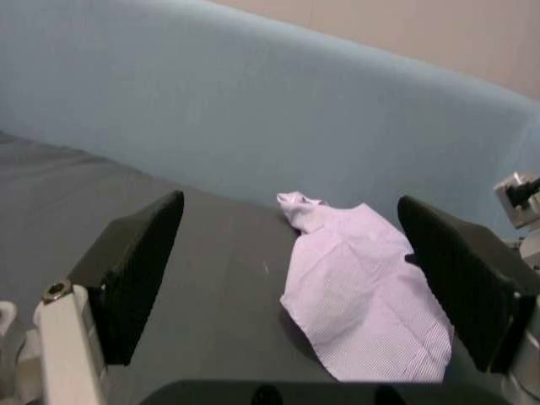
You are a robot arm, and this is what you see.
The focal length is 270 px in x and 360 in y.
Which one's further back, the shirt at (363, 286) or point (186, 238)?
Farther: point (186, 238)
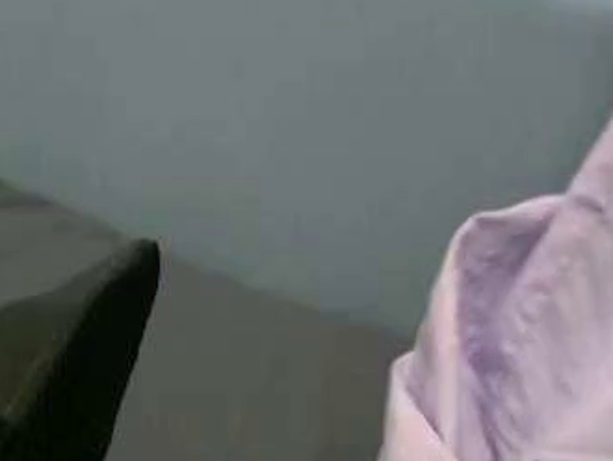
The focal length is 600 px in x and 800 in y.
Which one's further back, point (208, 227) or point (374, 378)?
Farther: point (208, 227)
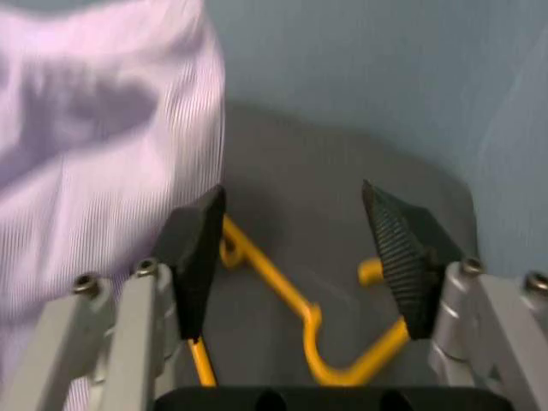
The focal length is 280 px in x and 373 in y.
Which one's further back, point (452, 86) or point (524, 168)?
Farther: point (452, 86)
